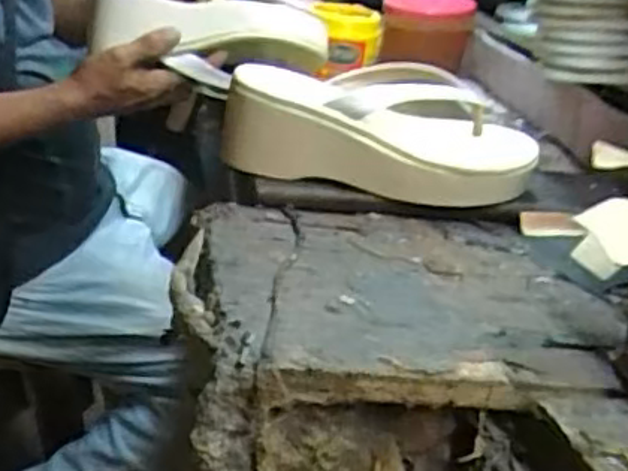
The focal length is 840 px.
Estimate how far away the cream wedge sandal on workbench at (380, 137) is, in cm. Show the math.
Edge pixels: (223, 118), (539, 158)
Actual size ≈ 26.4 cm
Size in the image = √((539 - 223)² + (158 - 118)²) = 319 px
Depth = focal length · actual size / size in the image = 840 · 26.4 / 319 = 69.5 cm
